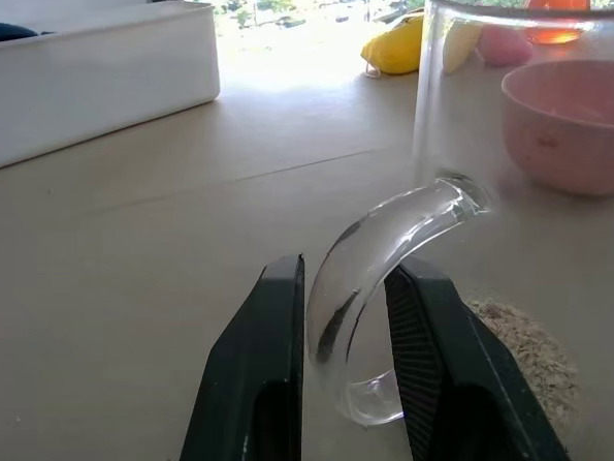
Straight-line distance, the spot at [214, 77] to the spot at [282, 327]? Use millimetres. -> Approximately 443 millimetres.
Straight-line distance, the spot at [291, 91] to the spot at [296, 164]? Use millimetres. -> Approximately 197 millimetres.
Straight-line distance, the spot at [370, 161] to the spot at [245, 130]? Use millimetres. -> Approximately 141 millimetres.
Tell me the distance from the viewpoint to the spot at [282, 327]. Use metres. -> Around 0.067 metres.
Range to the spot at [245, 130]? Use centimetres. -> It's 39.8 centimetres away.
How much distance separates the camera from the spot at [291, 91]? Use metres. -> The spot at [291, 91] sits about 0.488 metres away.
